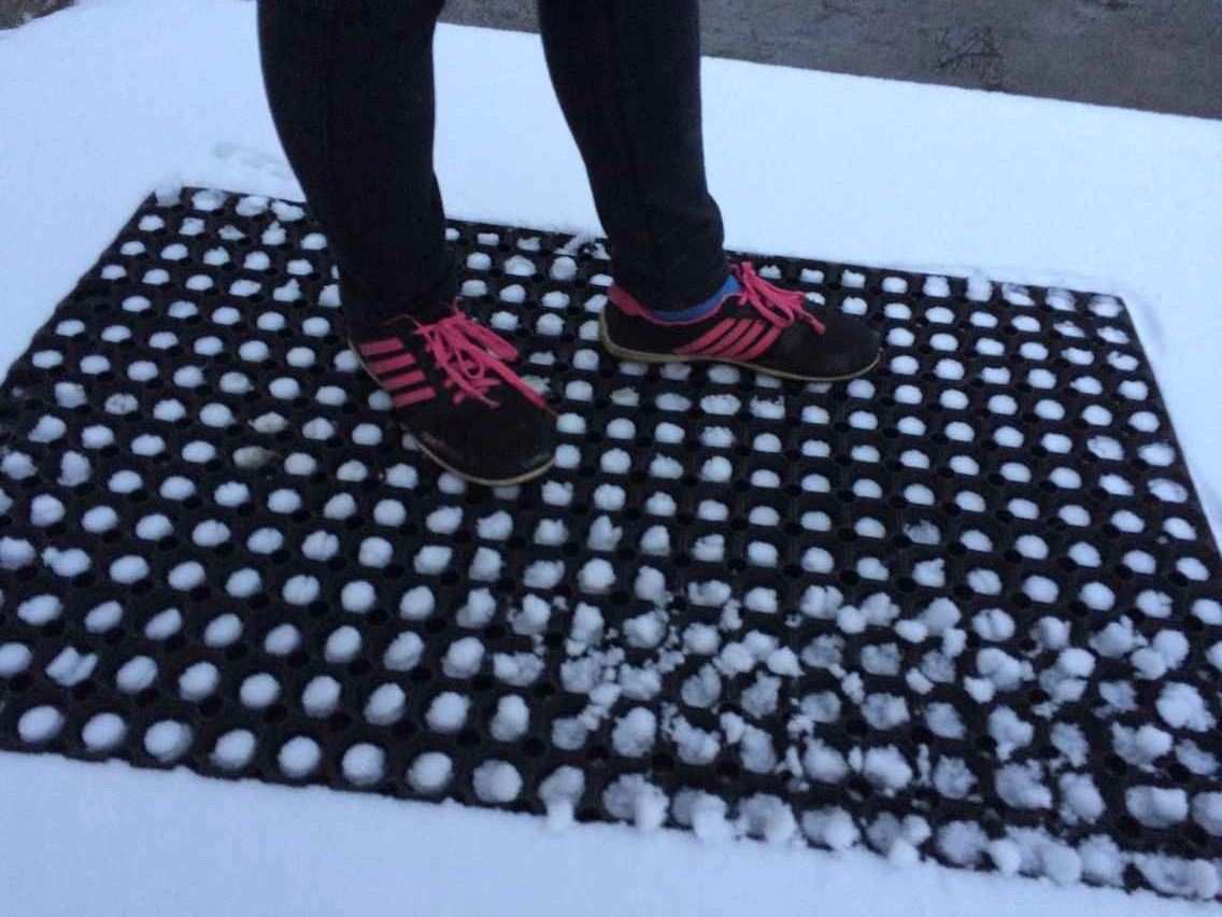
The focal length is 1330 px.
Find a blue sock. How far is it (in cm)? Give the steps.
Location: (699, 306)
Opposite edges: (661, 321), (739, 286)
Span in pixels = sqrt((739 - 661)**2 + (321 - 286)**2) = 85 px
Real span ~ 7.8 cm
Depth = focal length * real span / span in pixels = 1330 * 7.8 / 85 = 122.0 cm
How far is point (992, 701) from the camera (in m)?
1.027
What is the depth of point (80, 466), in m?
1.125
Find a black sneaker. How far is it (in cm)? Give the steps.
Location: (746, 333)
Opposite edges: (599, 323), (878, 342)
Span in pixels = sqrt((878 - 599)**2 + (342 - 323)**2) = 280 px
Real span ~ 25.6 cm
Depth = focal length * real span / span in pixels = 1330 * 25.6 / 280 = 121.6 cm
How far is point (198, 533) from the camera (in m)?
1.087
